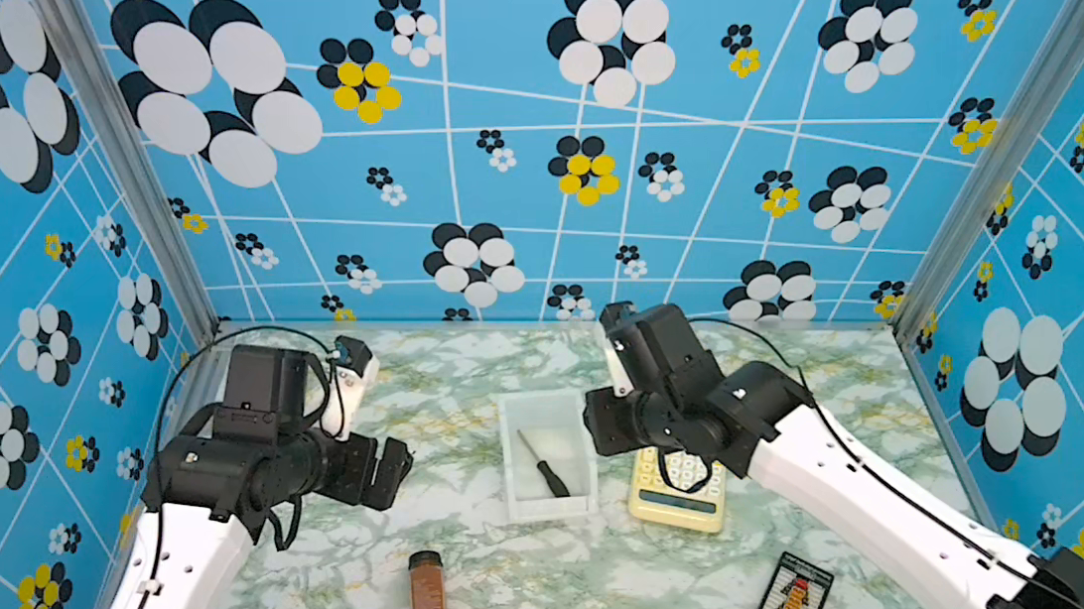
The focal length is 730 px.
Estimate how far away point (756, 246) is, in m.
1.14
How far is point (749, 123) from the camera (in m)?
0.99
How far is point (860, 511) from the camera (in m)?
0.50
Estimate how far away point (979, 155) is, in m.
1.02
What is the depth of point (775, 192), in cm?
107.5
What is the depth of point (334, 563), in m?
0.96
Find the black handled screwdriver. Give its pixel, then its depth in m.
(555, 484), 1.018 m
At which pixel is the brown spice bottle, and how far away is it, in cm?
(428, 576), 91.0 cm
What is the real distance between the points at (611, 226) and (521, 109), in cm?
23.7
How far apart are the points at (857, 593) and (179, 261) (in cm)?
108.2
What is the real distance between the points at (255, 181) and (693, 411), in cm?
77.3
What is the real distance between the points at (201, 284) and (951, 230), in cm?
117.2
